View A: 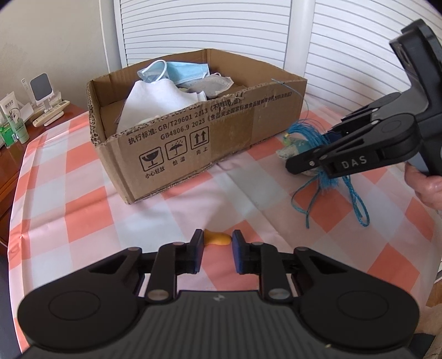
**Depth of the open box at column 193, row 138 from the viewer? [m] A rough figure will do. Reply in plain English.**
0.18 m or so.

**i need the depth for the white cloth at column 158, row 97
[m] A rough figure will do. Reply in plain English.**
0.24 m or so.

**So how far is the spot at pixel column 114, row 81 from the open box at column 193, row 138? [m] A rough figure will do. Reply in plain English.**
I'd say 0.25 m.

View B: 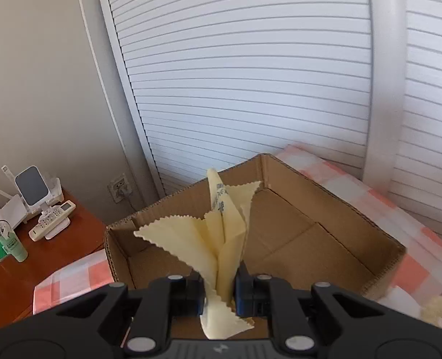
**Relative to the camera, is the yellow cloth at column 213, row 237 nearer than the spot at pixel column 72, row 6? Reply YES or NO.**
YES

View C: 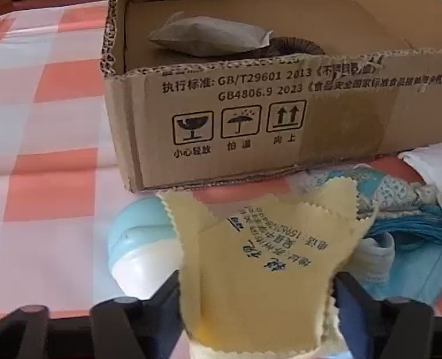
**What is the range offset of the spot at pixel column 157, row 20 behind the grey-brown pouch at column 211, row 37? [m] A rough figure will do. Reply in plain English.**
Approximately 0.08 m.

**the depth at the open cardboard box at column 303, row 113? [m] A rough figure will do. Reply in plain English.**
It's 0.22 m away.

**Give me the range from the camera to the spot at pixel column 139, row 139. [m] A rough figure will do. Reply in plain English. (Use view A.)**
About 0.15 m.

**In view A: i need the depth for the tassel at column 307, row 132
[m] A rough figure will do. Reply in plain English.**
Maybe 0.19 m.

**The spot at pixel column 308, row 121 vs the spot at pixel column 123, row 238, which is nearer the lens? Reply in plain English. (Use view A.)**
The closer one is the spot at pixel column 123, row 238.

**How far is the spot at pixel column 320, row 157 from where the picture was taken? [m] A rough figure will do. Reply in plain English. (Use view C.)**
Somewhere near 0.25 m.

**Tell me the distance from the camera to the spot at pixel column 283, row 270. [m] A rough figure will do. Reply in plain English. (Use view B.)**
I'd say 0.29 m.

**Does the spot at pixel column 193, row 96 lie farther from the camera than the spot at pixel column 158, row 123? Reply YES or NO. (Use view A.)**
YES

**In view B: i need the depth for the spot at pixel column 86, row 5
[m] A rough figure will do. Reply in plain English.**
Estimated at 0.64 m.

